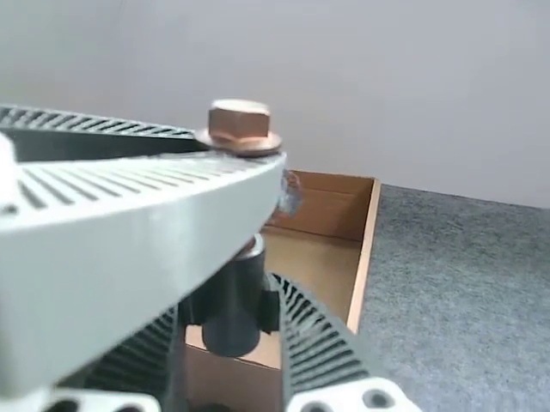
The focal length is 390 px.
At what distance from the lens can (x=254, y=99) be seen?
443mm

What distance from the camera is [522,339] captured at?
26.0 cm

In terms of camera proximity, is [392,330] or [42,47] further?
[42,47]

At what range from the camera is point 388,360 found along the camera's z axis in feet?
0.824

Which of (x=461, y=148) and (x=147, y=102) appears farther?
(x=147, y=102)

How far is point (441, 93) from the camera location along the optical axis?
0.370 metres

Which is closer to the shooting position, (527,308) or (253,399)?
(253,399)

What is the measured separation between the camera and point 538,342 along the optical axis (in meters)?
0.257

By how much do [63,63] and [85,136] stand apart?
511mm

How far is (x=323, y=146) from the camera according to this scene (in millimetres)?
443

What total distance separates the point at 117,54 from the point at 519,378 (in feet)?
1.652

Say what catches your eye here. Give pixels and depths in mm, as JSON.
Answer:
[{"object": "cardboard box", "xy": [332, 228], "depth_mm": 356}, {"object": "black sleeve", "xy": [230, 307], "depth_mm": 109}]

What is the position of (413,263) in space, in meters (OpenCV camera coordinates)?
(0.122, 0.054, 0.328)

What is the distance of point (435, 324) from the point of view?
274 millimetres

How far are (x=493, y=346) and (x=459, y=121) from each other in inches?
8.38

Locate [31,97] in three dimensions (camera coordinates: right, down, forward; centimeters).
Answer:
(-34.7, -15.0, 57.3)

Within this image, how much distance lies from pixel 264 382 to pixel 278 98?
31.7 cm

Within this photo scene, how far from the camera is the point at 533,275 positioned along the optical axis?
0.311 meters
